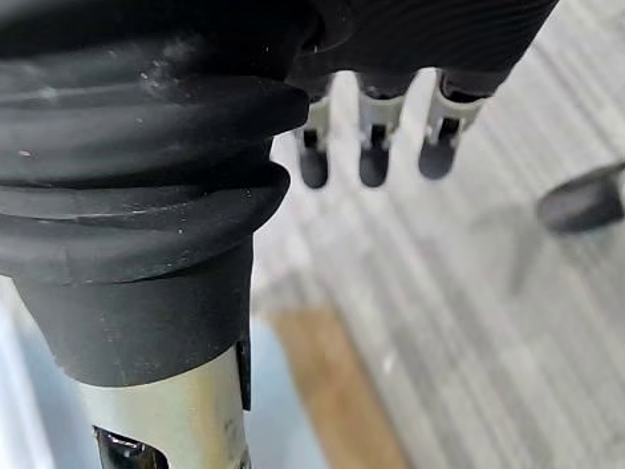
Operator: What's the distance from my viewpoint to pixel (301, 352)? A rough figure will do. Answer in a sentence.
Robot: The depth is 66 centimetres.
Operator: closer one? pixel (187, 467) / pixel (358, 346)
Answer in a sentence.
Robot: Pixel (187, 467) is nearer.
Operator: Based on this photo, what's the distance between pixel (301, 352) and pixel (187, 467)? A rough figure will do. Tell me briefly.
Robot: About 59 centimetres apart.
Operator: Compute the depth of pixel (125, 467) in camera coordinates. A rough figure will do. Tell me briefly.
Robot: Close to 8 centimetres.
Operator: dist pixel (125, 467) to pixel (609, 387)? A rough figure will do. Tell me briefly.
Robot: Estimated: 59 centimetres.
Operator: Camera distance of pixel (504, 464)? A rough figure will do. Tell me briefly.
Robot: 54 centimetres, roughly.
